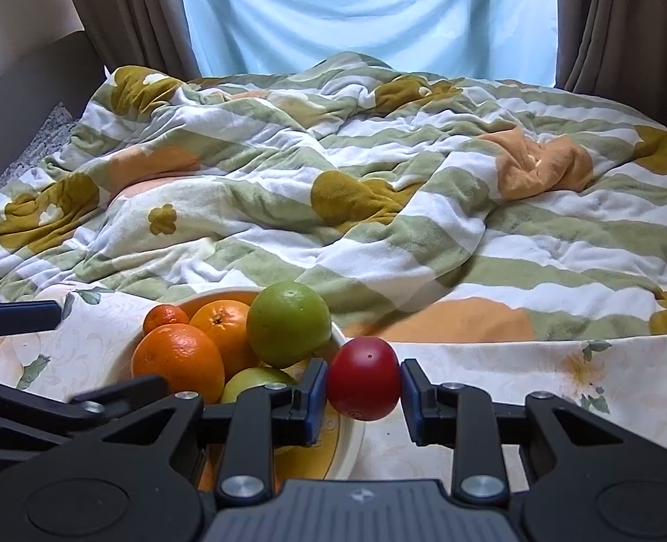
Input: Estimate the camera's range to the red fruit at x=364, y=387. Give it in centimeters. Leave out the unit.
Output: 12.9
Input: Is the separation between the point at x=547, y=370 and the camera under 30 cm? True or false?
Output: true
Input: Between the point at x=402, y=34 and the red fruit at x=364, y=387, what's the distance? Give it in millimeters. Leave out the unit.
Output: 1342
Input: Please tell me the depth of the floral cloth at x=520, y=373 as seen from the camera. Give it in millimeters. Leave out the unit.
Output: 257
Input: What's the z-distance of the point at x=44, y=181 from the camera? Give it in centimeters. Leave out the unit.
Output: 88.5
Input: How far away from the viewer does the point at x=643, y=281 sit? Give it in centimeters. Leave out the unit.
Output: 44.3
